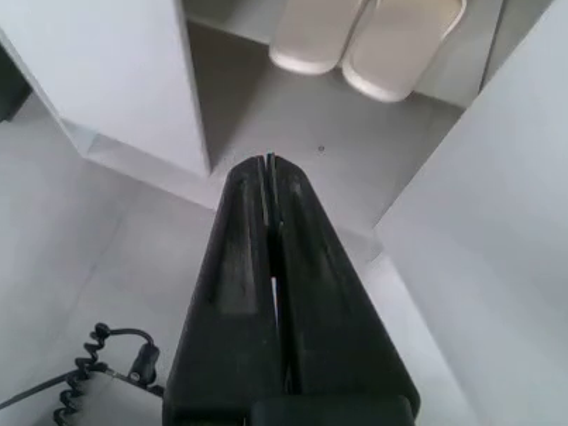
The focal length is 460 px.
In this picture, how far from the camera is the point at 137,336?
757 millimetres.
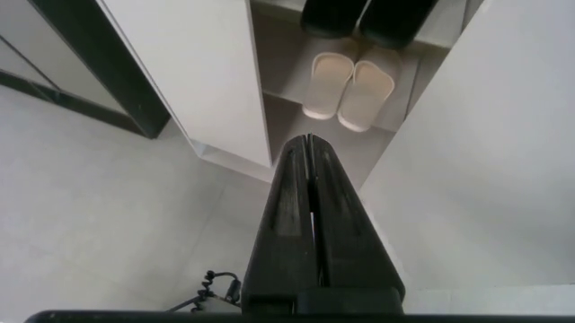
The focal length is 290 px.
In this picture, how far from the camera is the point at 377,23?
422 millimetres.
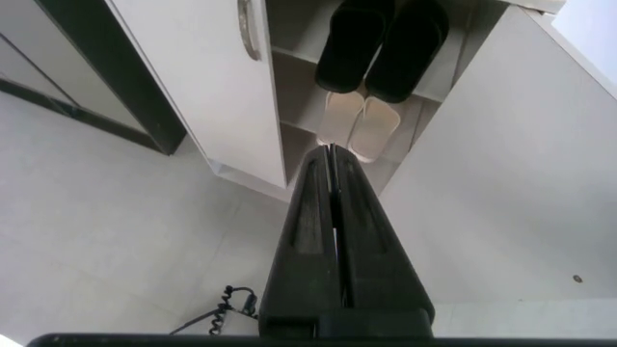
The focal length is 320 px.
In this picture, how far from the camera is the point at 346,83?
531 millimetres.
